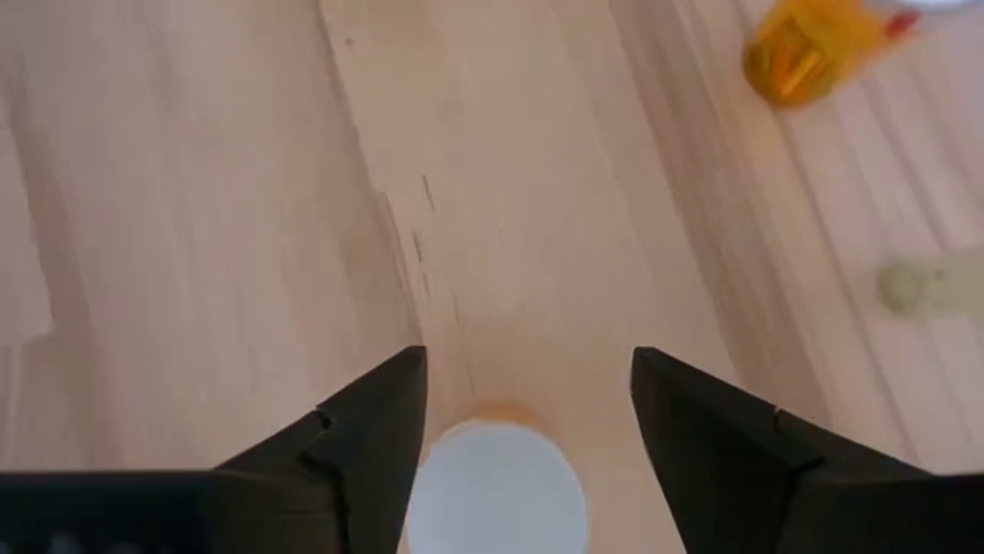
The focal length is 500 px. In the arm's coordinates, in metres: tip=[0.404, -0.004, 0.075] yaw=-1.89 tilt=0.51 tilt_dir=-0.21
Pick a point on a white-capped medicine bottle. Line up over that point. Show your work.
White-capped medicine bottle: at (495, 491)
Spot straight below the gripper: (530, 360)
Error right in the picture ≈ -0.011 m
Error up in the picture ≈ -0.032 m
Picture right, in the arm's axes = (cos(yaw), sin(yaw)) = (cos(-1.89), sin(-1.89)) = (-0.314, -0.949)
Picture up, in the arm's axes = (-sin(yaw), cos(yaw)) = (0.949, -0.314)
Move = error right · picture right + error up · picture up = -0.011 · (-0.314, -0.949) + (-0.032) · (0.949, -0.314) = (-0.027, 0.020) m
Target = tip + move = (0.404, -0.004) + (-0.027, 0.020) = (0.377, 0.016) m
Length of the move = √((-0.027)² + 0.020²) = 0.034 m
Lined up to begin with (within 0.02 m)? 0.034 ≥ 0.02, so no
